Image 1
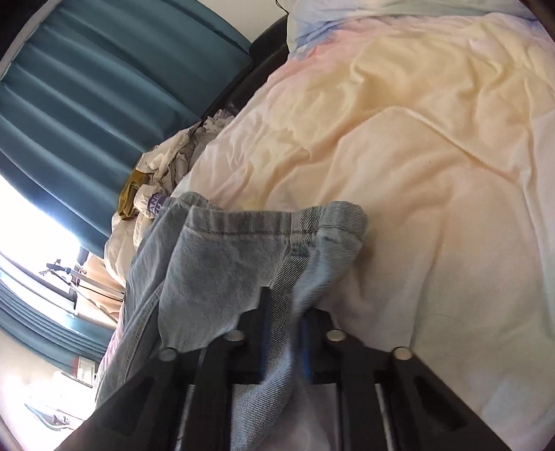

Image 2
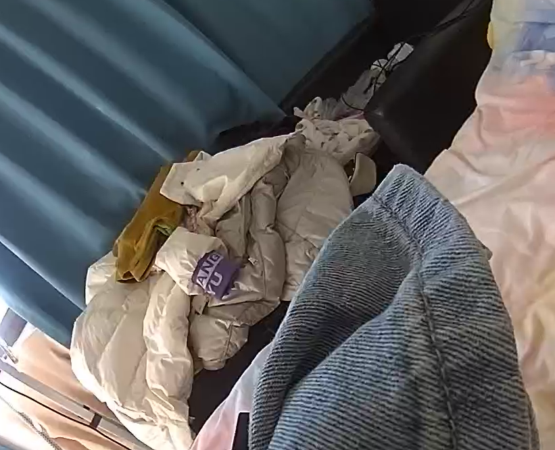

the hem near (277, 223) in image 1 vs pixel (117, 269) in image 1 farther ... Pixel (117, 269) in image 1
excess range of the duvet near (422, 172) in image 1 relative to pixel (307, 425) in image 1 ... 0.025 m
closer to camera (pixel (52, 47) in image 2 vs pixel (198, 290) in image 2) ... Pixel (198, 290) in image 2
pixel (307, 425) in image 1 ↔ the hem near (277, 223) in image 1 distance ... 0.130 m
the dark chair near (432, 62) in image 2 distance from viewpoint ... 0.719 m
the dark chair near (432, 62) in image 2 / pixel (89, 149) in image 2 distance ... 0.983 m
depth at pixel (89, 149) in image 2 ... 1.185 m
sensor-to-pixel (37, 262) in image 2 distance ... 1.167 m
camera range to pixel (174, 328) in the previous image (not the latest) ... 0.185 m
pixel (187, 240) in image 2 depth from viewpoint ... 0.852 m
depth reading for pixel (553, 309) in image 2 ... 0.252 m
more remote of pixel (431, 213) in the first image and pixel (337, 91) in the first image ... Pixel (337, 91) in the first image
